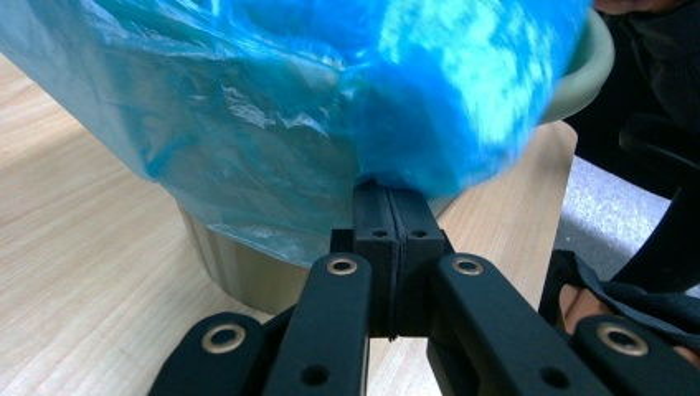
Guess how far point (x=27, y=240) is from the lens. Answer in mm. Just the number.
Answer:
233
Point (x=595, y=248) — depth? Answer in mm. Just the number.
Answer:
1217
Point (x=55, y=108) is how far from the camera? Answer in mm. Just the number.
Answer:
308
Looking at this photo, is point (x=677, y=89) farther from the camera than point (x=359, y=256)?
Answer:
yes
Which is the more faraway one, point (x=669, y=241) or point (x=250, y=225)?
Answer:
point (x=669, y=241)
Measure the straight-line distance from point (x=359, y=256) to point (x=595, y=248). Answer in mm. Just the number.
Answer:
1428
